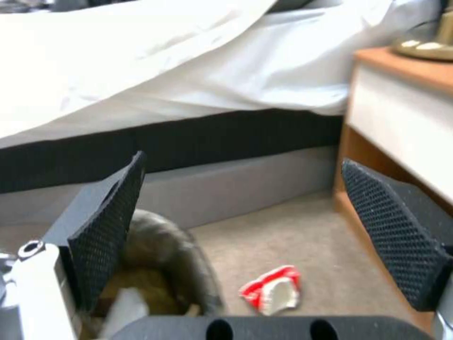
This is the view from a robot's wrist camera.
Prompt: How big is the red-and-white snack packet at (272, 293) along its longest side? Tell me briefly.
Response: Probably 143 millimetres.

